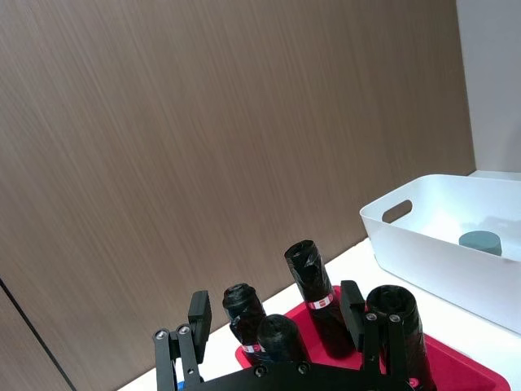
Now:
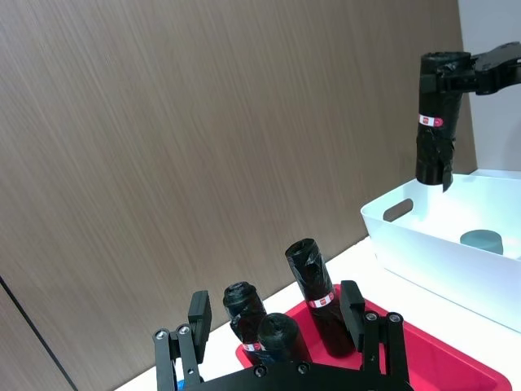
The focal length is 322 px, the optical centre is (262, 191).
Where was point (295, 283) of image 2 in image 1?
[295, 285]
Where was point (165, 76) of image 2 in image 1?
[165, 78]
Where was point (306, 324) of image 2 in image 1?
[305, 325]
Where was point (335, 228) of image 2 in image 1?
[335, 229]
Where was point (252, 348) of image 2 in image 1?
[252, 349]
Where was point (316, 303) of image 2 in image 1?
[315, 304]
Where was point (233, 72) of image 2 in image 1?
[232, 74]
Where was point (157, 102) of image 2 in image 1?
[157, 104]
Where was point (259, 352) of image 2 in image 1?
[258, 353]
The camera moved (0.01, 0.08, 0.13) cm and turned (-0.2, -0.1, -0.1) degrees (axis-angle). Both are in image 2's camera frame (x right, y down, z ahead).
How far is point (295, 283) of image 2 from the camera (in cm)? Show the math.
Same point in image 1: (295, 285)
Lens distortion: small
Without the rotation = (295, 285) rotated by (0.2, 0.1, 0.1) degrees = (295, 284)
Shift in y = 284 - 283 = 1 px, too small to triangulate
Depth by eye ≈ 63.4 cm
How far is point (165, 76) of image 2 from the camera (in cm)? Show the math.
Same point in image 1: (165, 78)
Lens distortion: small
Without the rotation = (165, 78) rotated by (0.2, 0.1, 0.1) degrees = (166, 77)
Shift in x = 166 - 165 = 1 px, too small to triangulate
Depth by eye ≈ 48.6 cm
